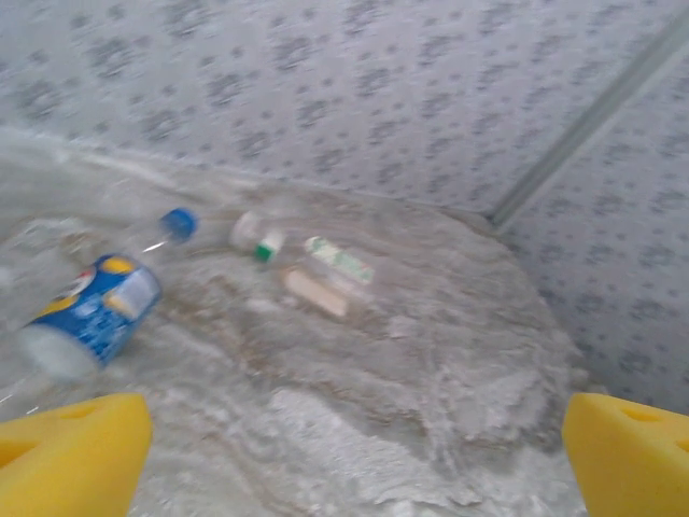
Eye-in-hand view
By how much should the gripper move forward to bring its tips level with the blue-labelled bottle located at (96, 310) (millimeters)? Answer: About 174 millimeters.
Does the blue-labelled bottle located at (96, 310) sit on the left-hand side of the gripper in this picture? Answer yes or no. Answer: Yes.
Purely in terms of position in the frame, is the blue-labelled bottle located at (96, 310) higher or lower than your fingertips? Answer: Higher.
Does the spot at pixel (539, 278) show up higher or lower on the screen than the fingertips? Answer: Higher.
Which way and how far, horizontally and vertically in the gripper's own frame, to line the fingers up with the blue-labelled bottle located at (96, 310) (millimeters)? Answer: Left 178 millimeters, down 84 millimeters.
